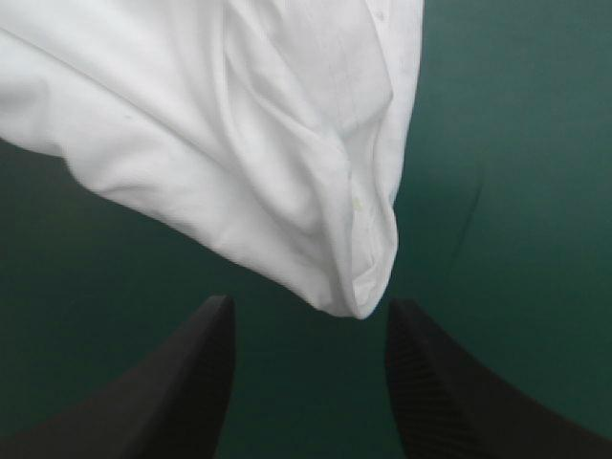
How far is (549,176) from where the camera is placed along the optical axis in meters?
0.184

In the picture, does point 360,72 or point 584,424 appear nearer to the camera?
point 360,72

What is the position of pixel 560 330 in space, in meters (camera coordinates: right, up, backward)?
(0.104, -0.050, -0.194)

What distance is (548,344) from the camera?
0.642ft

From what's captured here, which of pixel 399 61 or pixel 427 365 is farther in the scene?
pixel 399 61

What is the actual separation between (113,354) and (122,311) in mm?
23

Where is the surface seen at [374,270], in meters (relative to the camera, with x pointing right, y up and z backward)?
(0.025, -0.023, -0.173)

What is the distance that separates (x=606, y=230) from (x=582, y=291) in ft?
0.084

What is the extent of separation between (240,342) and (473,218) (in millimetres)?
114

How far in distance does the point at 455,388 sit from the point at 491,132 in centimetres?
13.0

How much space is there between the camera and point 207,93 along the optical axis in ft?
0.553

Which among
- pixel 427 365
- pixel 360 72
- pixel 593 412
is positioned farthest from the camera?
pixel 593 412

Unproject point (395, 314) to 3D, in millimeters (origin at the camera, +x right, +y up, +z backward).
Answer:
(21, -25, -109)

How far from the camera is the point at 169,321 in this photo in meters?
0.214

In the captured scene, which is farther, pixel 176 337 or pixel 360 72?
pixel 360 72

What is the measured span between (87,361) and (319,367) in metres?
0.110

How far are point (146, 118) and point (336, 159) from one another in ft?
0.258

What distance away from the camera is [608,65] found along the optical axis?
6.91 inches

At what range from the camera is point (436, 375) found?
8.3 centimetres

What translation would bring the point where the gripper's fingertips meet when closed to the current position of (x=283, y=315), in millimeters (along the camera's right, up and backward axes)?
(-11, -15, -84)

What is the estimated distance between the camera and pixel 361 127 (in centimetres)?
16.7

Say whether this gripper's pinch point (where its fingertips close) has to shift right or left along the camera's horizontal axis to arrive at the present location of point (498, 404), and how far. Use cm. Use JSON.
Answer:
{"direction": "right", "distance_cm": 2.9}

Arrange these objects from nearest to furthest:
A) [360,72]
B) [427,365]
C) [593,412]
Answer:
[427,365], [360,72], [593,412]

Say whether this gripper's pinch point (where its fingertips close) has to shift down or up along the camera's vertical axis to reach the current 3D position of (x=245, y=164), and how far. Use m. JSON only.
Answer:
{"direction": "up", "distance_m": 0.047}

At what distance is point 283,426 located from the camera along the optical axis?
217 millimetres

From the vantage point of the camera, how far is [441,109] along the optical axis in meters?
0.185

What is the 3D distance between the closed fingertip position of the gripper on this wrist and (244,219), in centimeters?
7.1
